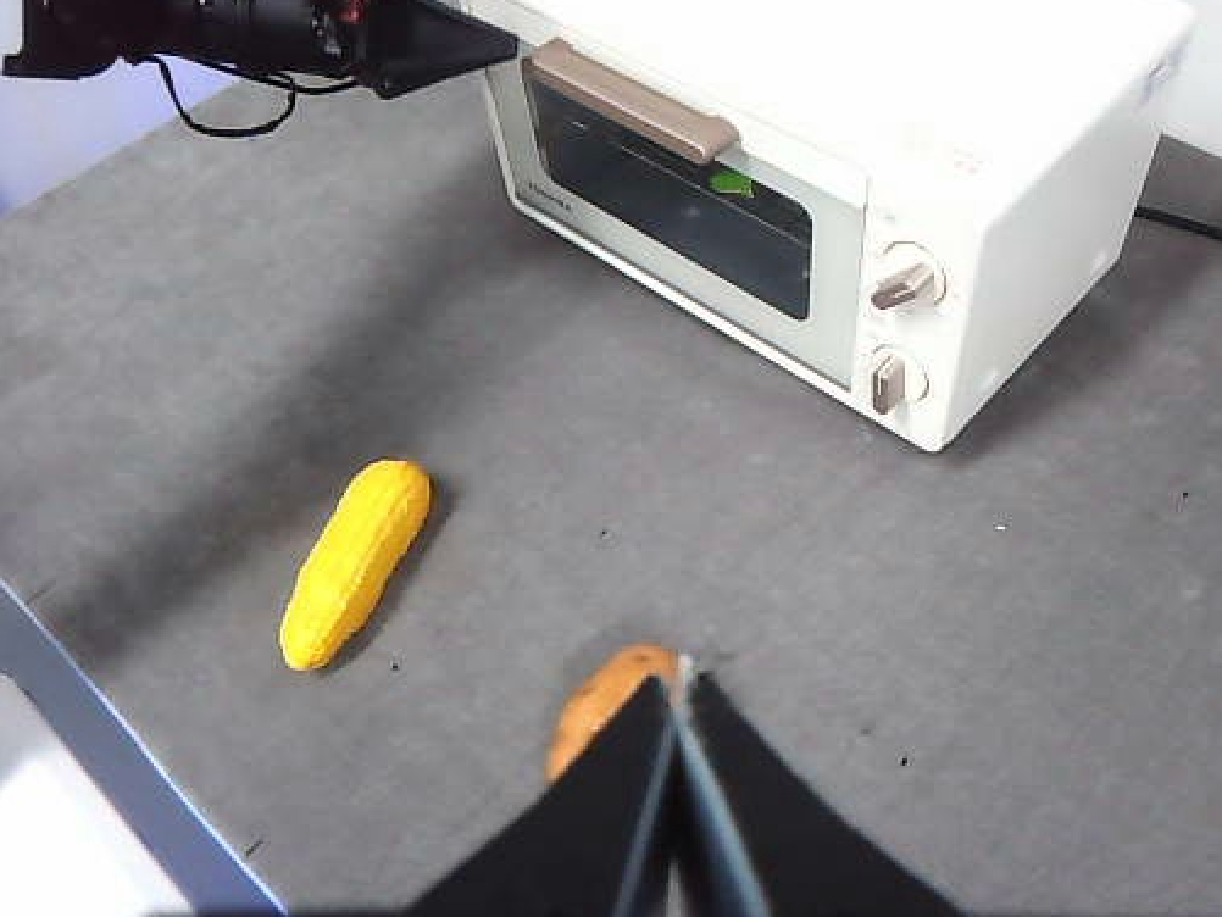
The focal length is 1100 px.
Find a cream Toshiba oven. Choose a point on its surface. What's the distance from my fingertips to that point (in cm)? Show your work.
Where the fingertips would meet: at (679, 701), depth ~ 13.4 cm
Cream Toshiba oven: at (857, 152), depth ~ 52.5 cm
Ahead = object depth - fingertip depth = 52.5 - 13.4 = 39.1 cm
Right of the fingertips ~ 8.4 cm
Down from the fingertips ~ -18.7 cm
Straight-line distance = sqrt(ahead**2 + right**2 + down**2) = sqrt(39.1**2 + 8.4**2 + (-18.7)**2) = 44.1 cm
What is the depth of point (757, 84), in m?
0.559
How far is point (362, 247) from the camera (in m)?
0.800
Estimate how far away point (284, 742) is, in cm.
58.5
